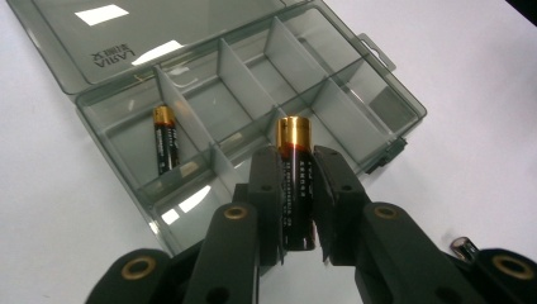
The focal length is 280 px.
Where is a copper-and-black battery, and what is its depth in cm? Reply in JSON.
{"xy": [293, 129], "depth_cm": 10.5}
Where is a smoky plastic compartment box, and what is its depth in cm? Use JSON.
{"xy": [279, 63], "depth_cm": 23.2}
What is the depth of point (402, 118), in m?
0.219
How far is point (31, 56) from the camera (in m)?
0.195
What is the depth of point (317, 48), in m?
0.255
